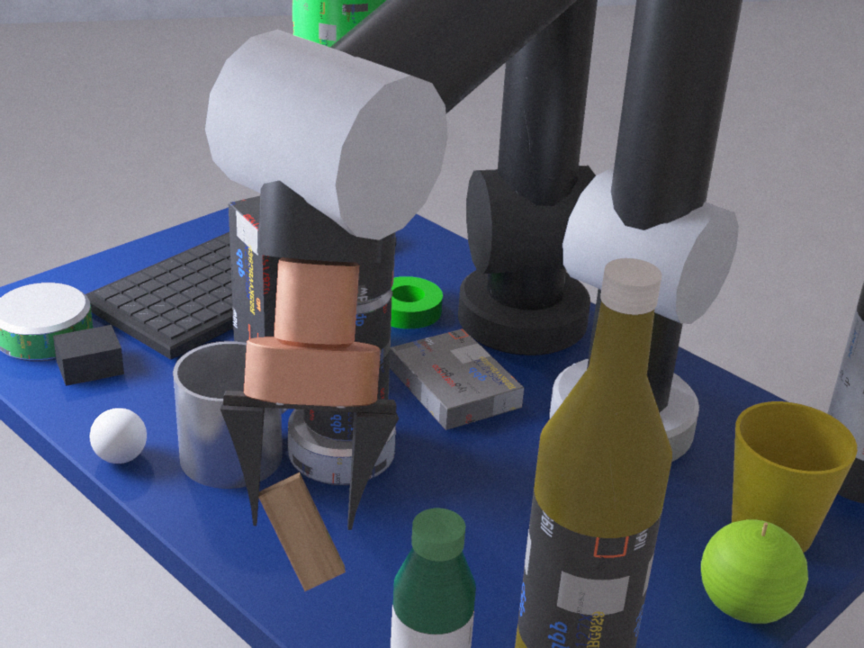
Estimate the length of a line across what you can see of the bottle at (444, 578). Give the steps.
True size ≈ 4.6 cm
Edge pixels: (395, 577), (475, 580)
Apparent size = √((475 - 395)² + (580 - 577)²) = 80 px
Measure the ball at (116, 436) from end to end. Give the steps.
True size ≈ 4.2 cm
Edge pixels: (90, 436), (146, 436)
Apparent size = 146 - 90 = 56 px
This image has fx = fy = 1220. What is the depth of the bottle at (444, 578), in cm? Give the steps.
Distance = focal length · true size / apparent size = 1220 · 4.6 / 80 = 70.2 cm
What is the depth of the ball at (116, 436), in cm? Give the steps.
Distance = focal length · true size / apparent size = 1220 · 4.2 / 56 = 91.5 cm
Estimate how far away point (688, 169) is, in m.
0.869
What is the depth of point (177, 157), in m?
2.881
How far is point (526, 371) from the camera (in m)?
1.096
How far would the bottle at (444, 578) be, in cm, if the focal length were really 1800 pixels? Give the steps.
Distance = focal length · true size / apparent size = 1800 · 4.6 / 80 = 103.5 cm
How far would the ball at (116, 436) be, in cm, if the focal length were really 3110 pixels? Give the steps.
Distance = focal length · true size / apparent size = 3110 · 4.2 / 56 = 233.2 cm
